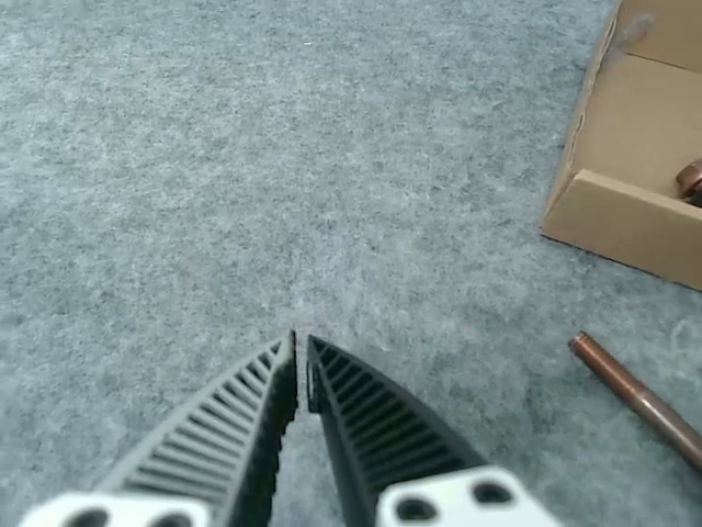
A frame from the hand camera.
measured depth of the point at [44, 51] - 27 cm
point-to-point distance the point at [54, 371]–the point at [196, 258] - 7 cm
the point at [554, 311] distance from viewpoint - 19 cm
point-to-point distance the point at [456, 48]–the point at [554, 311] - 15 cm
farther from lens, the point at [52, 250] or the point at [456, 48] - the point at [456, 48]
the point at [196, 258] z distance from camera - 20 cm
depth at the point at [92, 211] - 22 cm
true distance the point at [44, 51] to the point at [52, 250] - 14 cm
